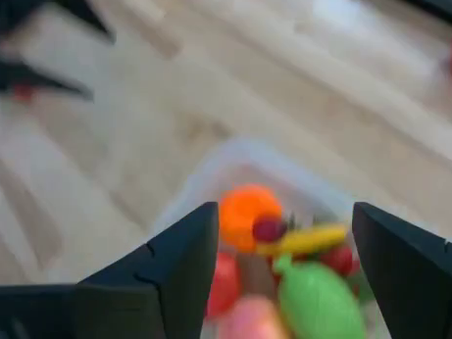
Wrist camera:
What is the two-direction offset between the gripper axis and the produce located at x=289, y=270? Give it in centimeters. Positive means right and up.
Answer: [0.6, -8.9]
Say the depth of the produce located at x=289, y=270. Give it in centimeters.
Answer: 21.5
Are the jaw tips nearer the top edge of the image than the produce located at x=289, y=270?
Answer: yes
